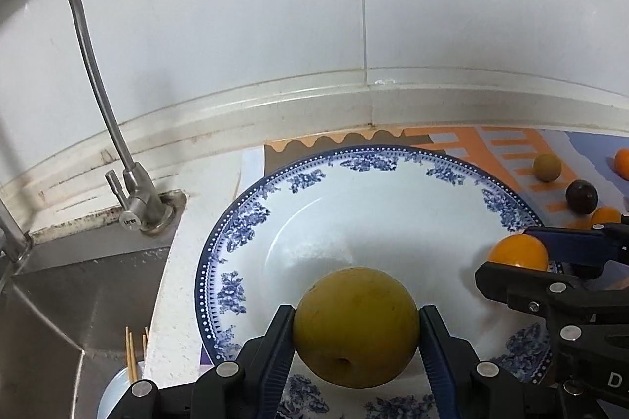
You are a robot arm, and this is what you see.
Can I get the width of the yellow-brown pear at 355,328? I need it in cm. No need to be exact. Format: JSON
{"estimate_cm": 5}
Which would the camera see as farther away: the blue-and-white plate at 280,195 or the yellow-brown pear at 355,328? Format: JSON
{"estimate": "blue-and-white plate"}
Compute the depth of the faucet at 113,136 in camera coordinates. I need it in cm. No need to be exact. Format: JSON
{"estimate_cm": 17}
